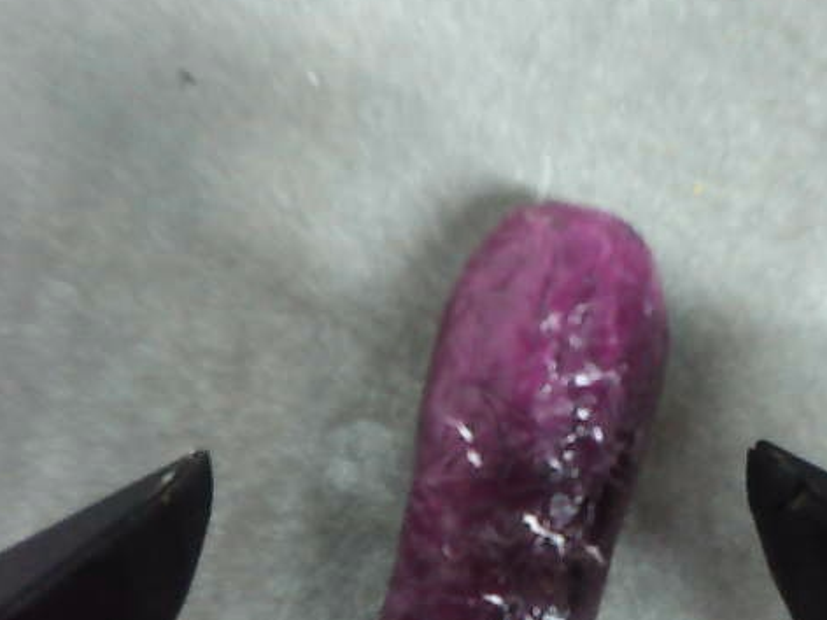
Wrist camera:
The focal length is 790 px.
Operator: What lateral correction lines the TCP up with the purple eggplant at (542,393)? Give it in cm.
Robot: 1.0 centimeters to the right
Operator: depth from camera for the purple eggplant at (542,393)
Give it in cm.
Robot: ~12.8 centimeters
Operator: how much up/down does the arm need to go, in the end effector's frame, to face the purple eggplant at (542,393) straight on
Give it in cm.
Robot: 1.5 centimeters up
